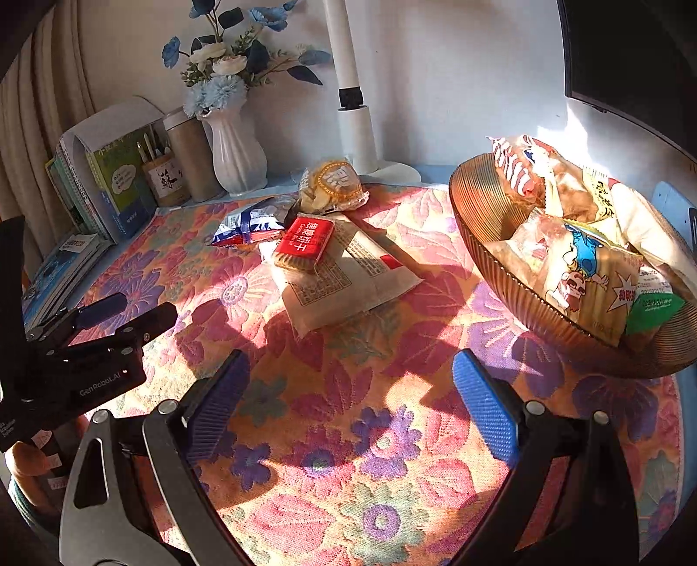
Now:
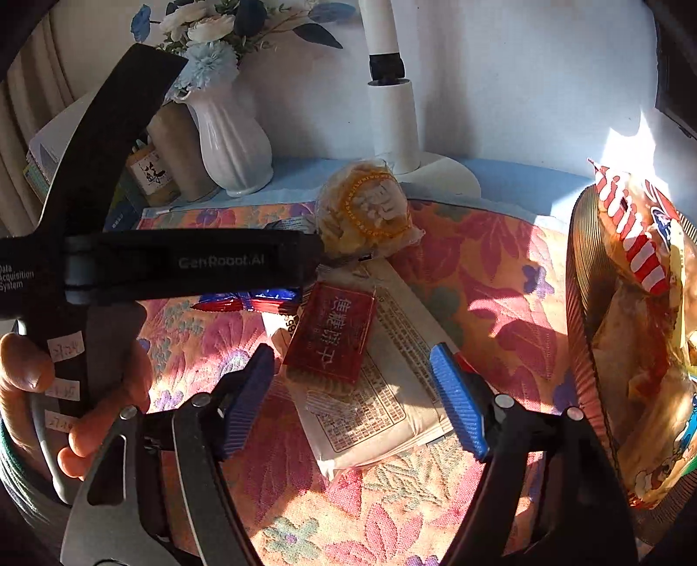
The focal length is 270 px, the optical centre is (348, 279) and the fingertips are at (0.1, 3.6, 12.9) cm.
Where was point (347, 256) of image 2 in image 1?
[318, 210]
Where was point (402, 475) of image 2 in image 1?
[353, 337]
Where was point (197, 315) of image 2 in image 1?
[207, 264]
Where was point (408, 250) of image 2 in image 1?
[361, 211]
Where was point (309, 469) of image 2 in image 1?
[284, 335]
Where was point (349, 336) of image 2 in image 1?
[316, 238]
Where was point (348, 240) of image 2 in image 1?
[318, 201]
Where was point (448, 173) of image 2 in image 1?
[398, 172]
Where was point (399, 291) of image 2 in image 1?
[352, 228]
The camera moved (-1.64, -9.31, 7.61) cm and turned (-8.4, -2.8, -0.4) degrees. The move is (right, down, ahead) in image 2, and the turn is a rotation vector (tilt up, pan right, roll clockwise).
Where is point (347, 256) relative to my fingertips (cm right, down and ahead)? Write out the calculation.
Match in image 1: (318, 210)
Lens distortion: small
With the camera's turn undone = (318, 210) rotated by (8.4, 2.8, 0.4) degrees = (331, 166)
Shift in y = 166 - 256 = -90 px
Pixels from centre = 166 - 279 = -113 px
Depth = (focal length * move down - pixels from centre * move ahead) / shift = (270 * (-9.31) - (-113) * 7.61) / (-90) = (-2513.7 - (-859.93)) / (-90) = -1653.77 / (-90) = 18.4 cm
Right of the camera = (x - centre x) * depth / focal length = (347 - 348) * 18.4 / 270 = -0.1 cm
Down from the camera = (y - centre y) * depth / focal length = (256 - 279) * 18.4 / 270 = -1.6 cm
From the fingertips = (right, down, depth) - fingertips = (-0.1, -1.6, 18.4) - (0.1, 3.6, 12.9) = (-0.2, -5.2, 5.5) cm
Would closing now pinch that exact spot? no
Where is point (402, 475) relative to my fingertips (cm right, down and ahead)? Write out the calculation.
Match in image 1: (353, 337)
Lens distortion: too large to triangulate
Depth by eye: about 11.5 cm
Right of the camera: about 2.9 cm
Down from the camera: about 10.6 cm
From the fingertips = (right, down, depth) - fingertips = (2.9, 10.6, 11.5) - (0.1, 3.6, 12.9) = (2.8, 7.0, -1.4) cm
Would closing now pinch that exact spot? no
